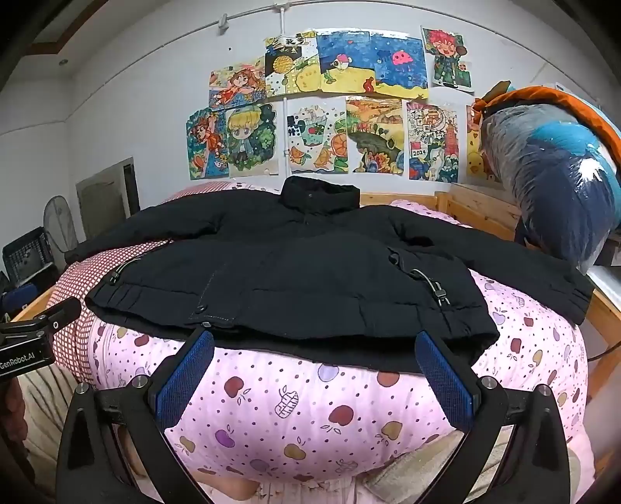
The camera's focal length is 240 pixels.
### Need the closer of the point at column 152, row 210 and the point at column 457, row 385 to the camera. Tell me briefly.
The point at column 457, row 385, it seems.

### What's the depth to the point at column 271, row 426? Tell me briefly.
Looks like 6.4 in.

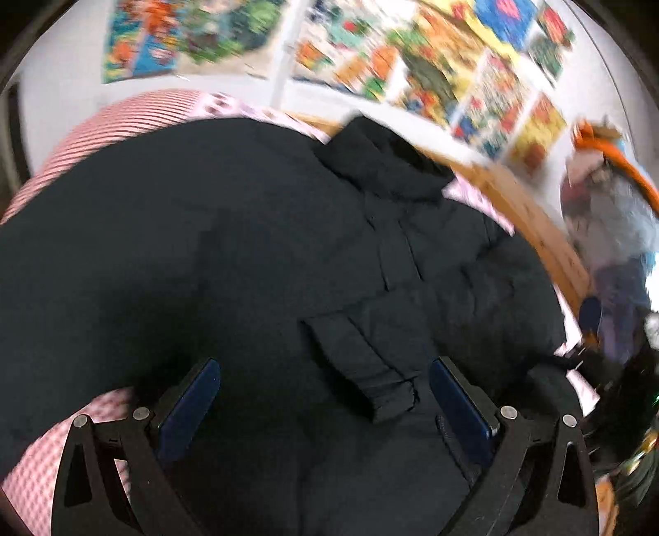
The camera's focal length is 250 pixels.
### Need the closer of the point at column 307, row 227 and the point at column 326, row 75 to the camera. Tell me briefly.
The point at column 307, row 227, it seems.

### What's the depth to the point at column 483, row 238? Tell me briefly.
Looks like 15.2 in.

